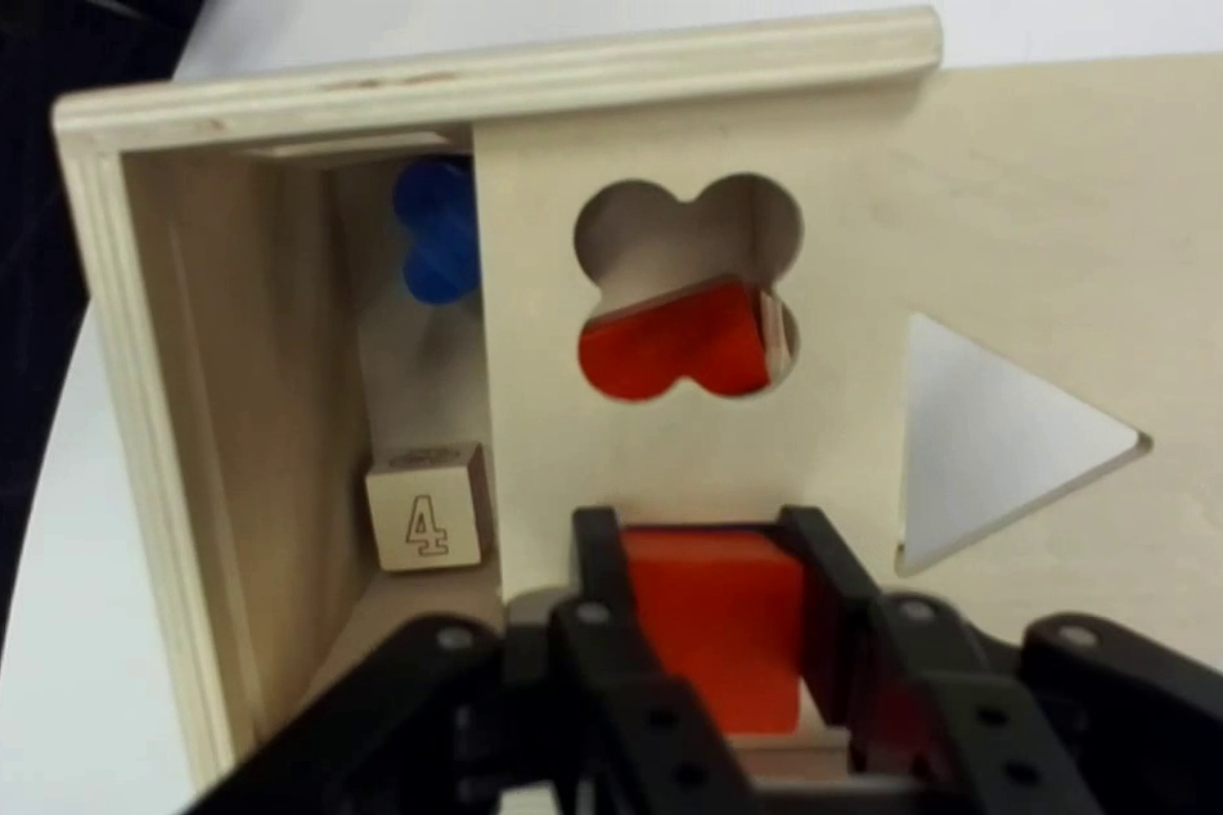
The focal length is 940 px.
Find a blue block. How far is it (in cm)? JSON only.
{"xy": [440, 234], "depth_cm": 23.9}
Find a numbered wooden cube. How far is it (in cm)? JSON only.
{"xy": [426, 519], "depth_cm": 27.8}
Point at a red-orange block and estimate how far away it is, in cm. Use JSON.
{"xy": [722, 631], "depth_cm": 15.5}
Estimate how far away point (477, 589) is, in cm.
27.7
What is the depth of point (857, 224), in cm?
16.0
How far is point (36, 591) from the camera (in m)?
0.33
